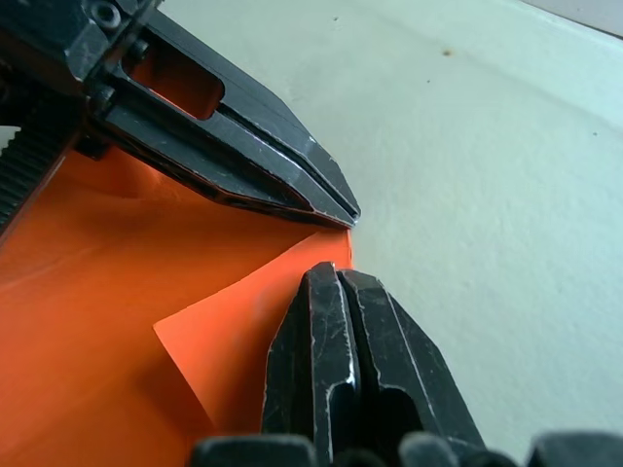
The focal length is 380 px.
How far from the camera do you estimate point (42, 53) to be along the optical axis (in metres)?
0.072

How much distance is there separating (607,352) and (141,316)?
0.388 ft

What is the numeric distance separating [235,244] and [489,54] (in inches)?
4.91

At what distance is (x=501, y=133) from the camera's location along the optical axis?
129 mm

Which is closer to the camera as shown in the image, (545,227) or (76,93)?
(76,93)

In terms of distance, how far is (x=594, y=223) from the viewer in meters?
0.109

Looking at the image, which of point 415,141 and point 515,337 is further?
point 415,141

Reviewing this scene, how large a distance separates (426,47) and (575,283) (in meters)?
0.109

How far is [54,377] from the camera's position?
9.7 centimetres

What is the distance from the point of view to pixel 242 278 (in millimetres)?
107

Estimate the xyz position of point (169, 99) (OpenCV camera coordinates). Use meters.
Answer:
(-0.039, -0.036, 0.103)

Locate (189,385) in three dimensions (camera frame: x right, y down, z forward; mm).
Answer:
(-29, 37, 90)

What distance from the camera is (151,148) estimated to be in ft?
0.302

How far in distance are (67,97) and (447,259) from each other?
4.30 inches

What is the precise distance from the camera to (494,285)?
0.102 meters

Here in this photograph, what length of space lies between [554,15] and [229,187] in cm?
16.1

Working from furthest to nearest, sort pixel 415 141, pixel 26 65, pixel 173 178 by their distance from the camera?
1. pixel 415 141
2. pixel 173 178
3. pixel 26 65

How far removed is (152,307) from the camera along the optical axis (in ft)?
0.341

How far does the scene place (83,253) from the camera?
115 millimetres

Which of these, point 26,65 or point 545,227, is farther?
point 545,227

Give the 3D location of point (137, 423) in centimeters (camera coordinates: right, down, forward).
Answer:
(-4.1, 4.5, 8.9)

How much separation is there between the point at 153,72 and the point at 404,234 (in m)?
0.083

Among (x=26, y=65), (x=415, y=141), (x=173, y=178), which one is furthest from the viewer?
(x=415, y=141)
